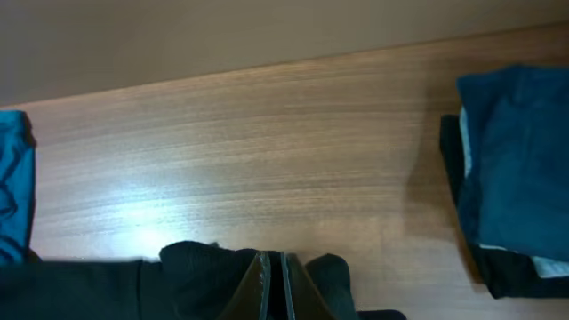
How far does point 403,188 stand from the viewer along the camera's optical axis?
0.439m

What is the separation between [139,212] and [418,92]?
51.4cm

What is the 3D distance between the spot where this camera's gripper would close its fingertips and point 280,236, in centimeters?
36.4

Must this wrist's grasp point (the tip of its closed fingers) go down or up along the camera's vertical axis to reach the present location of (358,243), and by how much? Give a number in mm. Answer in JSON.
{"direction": "down", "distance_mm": 90}

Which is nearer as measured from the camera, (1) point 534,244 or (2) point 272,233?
(1) point 534,244

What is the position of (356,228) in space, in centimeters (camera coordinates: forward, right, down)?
(43.5, 11.4, 10.4)

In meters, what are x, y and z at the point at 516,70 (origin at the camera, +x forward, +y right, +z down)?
(0.364, 0.300, -0.113)

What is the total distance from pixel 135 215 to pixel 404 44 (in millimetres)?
552

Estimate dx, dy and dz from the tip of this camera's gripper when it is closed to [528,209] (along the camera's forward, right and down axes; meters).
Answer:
(0.220, 0.273, 0.020)

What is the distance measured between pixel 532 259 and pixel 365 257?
201mm

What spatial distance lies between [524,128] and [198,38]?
17.86 inches

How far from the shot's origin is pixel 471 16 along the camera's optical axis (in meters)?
0.437

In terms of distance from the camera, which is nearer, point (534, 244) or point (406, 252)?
point (534, 244)

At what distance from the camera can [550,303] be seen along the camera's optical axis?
1.227ft

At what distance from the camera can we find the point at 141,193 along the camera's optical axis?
0.504m

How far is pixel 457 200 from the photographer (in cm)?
41.8

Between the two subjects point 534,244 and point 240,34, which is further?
point 240,34

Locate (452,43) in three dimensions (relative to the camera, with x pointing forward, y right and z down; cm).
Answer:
(48.9, 29.2, -19.9)

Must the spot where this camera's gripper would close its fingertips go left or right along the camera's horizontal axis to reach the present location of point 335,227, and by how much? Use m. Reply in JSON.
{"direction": "right", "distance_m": 0.083}

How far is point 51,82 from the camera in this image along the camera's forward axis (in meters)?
0.530

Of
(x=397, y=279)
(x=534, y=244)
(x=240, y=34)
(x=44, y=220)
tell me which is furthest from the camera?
(x=44, y=220)

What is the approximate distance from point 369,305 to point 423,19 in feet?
1.412

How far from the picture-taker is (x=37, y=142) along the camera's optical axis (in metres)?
0.568

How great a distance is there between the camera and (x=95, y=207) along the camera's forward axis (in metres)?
0.510

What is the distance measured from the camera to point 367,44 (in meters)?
0.487

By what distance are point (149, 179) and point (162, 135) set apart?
0.082 metres

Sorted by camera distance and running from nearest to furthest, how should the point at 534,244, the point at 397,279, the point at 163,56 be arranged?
the point at 534,244
the point at 397,279
the point at 163,56
